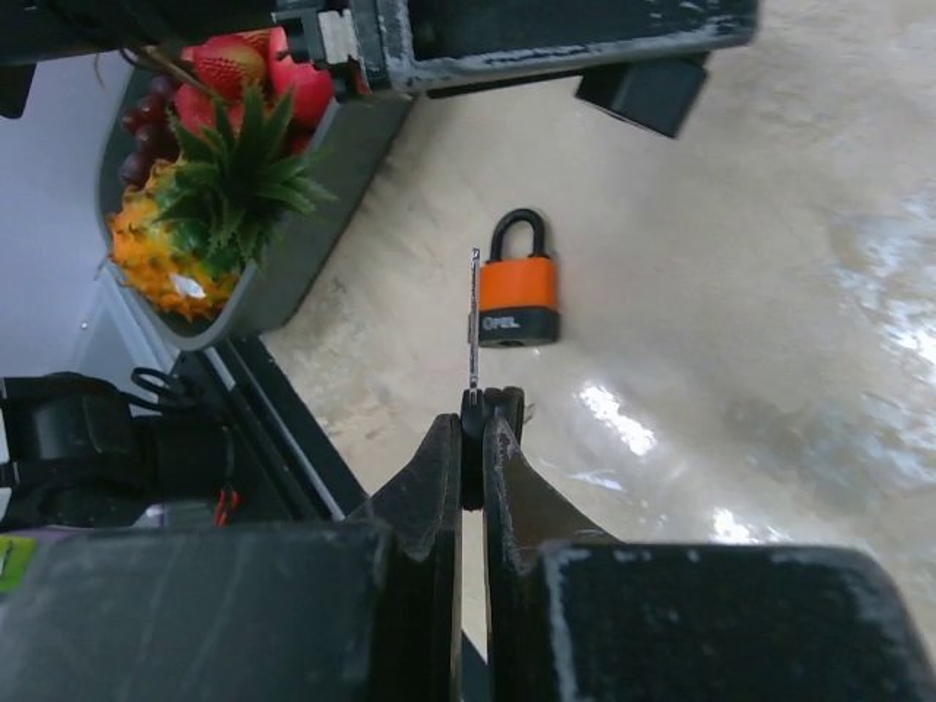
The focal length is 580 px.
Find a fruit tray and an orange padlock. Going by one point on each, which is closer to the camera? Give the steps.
Fruit tray: pixel (356, 132), depth ≈ 32.9 cm
Orange padlock: pixel (518, 306), depth ≈ 28.0 cm
Depths: 28.0 < 32.9
Closer to the camera: orange padlock
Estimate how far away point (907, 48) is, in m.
0.216
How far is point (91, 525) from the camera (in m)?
0.333
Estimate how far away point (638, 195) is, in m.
0.273
